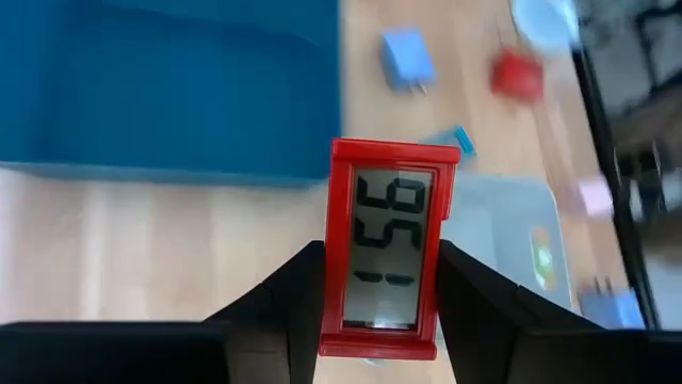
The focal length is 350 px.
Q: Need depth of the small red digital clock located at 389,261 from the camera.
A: The camera is 0.097 m from the small red digital clock located at 389,261.
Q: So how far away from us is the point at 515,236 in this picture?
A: It's roughly 0.386 m from the lens.
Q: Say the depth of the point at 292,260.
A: About 0.089 m from the camera.
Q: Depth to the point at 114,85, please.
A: The point at 114,85 sits about 0.299 m away.
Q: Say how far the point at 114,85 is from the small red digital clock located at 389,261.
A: Somewhere around 0.315 m.
